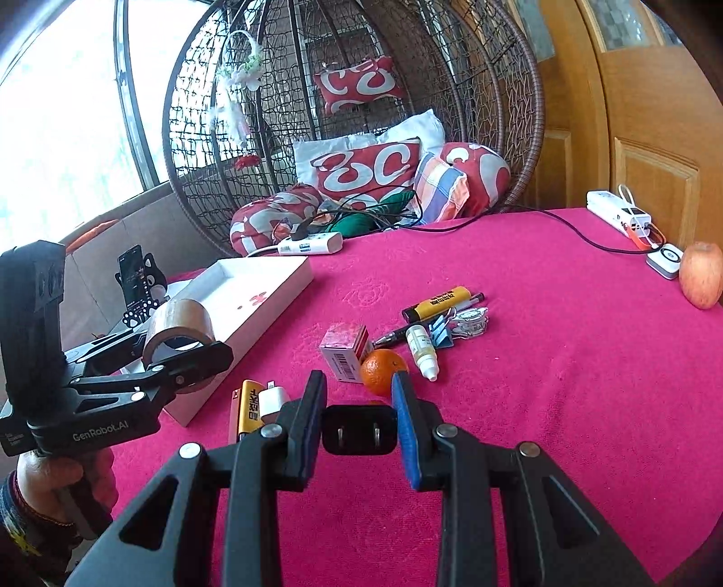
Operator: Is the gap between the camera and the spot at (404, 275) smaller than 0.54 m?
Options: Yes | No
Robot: Yes
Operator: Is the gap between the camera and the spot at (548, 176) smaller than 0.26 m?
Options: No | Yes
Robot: No
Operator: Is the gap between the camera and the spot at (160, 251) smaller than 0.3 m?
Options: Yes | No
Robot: No
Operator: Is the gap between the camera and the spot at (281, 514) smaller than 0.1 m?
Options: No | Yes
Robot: No
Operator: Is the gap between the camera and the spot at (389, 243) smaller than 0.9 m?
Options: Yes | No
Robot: Yes
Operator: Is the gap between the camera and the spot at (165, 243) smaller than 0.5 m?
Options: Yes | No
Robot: No
